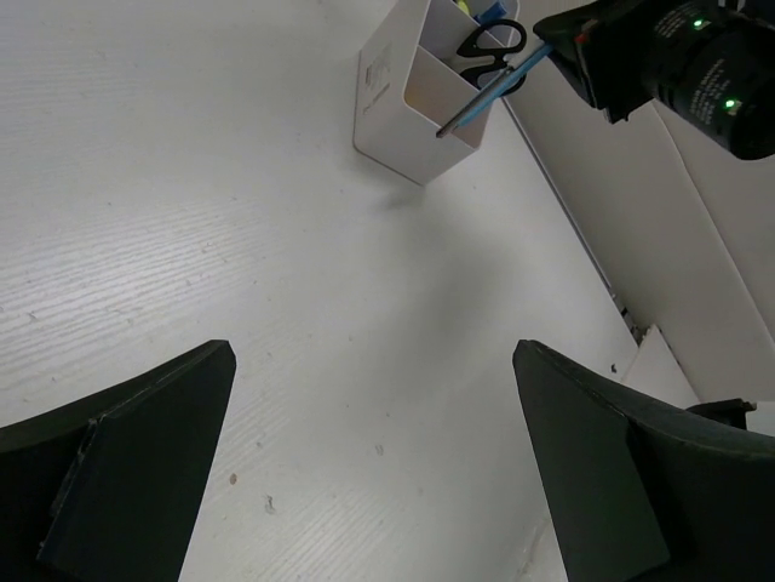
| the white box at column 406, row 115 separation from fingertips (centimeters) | 29.7 |
